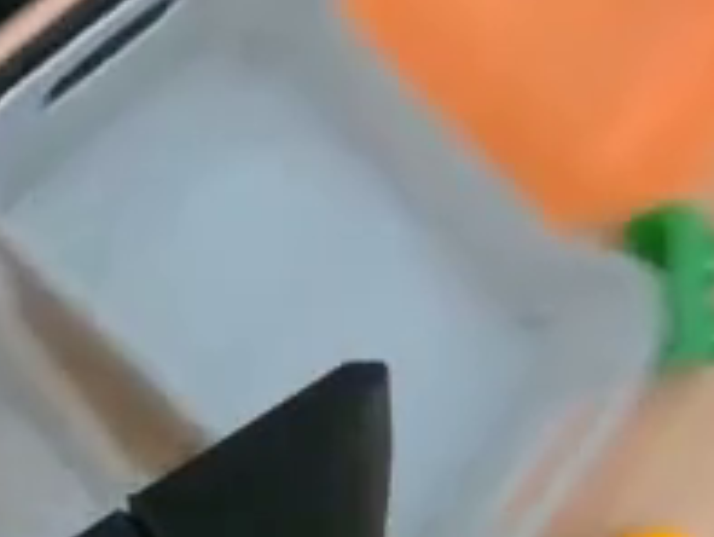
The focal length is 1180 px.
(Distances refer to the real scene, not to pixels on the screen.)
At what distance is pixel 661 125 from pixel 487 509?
210 millimetres

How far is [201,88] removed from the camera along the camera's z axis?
440 mm

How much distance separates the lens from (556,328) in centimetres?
43.4

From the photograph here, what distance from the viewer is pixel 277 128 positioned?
0.446m

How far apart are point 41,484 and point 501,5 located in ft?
0.857

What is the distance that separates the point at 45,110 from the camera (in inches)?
14.53

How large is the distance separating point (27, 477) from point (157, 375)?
0.050 m

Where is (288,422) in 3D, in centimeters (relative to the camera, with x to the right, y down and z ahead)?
(-0.5, 1.2, 9.3)

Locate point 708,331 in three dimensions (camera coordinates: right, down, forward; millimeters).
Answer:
(138, 25, 450)

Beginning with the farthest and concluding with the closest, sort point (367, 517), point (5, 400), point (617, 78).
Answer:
point (617, 78) > point (5, 400) > point (367, 517)

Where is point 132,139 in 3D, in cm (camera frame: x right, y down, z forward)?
(-7.7, -4.6, 42.6)

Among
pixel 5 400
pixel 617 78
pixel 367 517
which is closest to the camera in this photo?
pixel 367 517

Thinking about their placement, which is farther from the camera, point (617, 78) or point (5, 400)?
point (617, 78)

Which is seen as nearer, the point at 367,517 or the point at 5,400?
the point at 367,517

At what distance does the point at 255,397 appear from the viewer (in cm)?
41.8

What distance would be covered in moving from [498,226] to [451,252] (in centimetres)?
3.0

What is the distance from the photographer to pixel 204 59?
442 mm

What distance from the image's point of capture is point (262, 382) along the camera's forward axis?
0.420m

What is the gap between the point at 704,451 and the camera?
1.543 feet

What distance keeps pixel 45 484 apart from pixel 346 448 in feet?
1.049

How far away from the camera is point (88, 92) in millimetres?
384

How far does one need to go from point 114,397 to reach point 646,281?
181 mm
